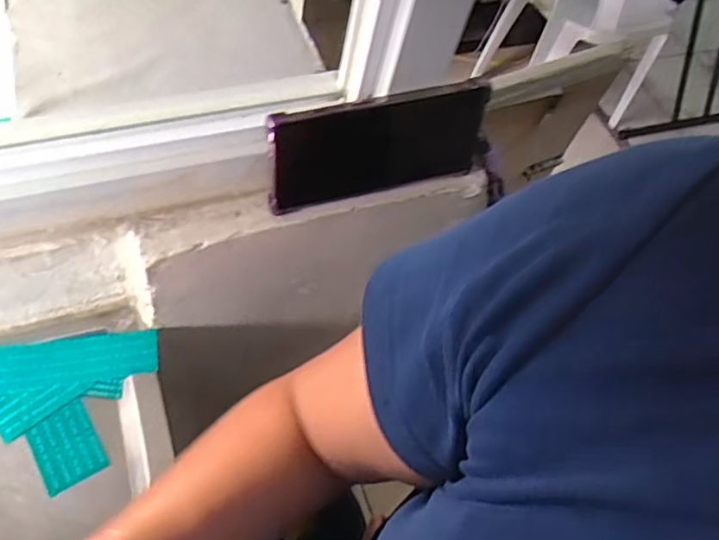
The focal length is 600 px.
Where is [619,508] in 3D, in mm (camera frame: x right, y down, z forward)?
(72, 67, 185)

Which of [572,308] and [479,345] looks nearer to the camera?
[572,308]

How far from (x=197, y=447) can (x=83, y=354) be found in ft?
0.565

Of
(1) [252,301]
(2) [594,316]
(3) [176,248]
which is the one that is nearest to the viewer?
(2) [594,316]

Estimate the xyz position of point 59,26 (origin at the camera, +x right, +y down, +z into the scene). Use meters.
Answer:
(-0.339, -0.277, 0.640)

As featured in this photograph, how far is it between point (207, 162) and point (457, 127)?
0.632 feet

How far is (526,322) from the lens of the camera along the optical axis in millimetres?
210

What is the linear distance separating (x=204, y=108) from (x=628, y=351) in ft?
1.137

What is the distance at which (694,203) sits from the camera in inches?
7.43

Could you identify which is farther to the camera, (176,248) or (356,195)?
(356,195)

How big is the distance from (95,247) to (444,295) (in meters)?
0.298

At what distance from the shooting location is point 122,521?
35.5 centimetres

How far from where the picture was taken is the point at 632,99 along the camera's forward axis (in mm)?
2060

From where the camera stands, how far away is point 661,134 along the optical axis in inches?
86.58

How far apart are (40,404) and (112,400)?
57 mm

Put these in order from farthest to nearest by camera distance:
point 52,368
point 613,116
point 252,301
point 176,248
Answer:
point 613,116, point 252,301, point 52,368, point 176,248

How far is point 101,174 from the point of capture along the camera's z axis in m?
0.399

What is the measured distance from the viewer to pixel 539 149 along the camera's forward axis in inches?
36.83

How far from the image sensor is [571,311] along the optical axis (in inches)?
7.80

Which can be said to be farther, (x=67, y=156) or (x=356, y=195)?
(x=356, y=195)

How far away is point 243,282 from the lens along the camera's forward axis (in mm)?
508

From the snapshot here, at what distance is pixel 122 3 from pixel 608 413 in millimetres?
684

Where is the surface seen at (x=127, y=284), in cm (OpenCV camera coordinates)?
(-19.8, 1.3, 49.5)
